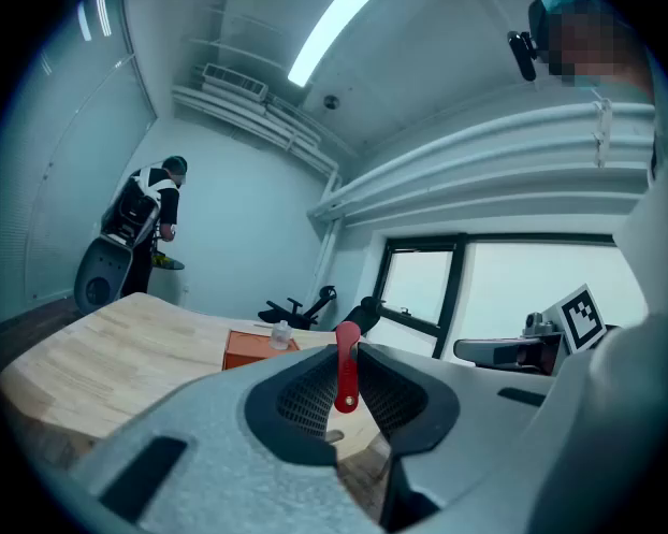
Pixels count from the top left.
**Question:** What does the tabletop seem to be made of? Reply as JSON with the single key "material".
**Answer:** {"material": "wood"}

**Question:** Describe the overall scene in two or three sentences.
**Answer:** A wide fisheye view from a gripper shows a pale room with pipes along the walls, a lit ceiling lamp and a dark-framed window. A table stands in front with a few items on it, and a red object is between the gripper's jaws. One person stands at the far left, and another is partly visible at the upper right.

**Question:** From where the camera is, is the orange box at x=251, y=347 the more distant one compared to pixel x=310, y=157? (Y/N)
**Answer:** N

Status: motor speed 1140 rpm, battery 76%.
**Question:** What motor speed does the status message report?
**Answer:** The reported motor speed is 1140 rpm.

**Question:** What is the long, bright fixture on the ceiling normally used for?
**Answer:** It is normally used to light the room.

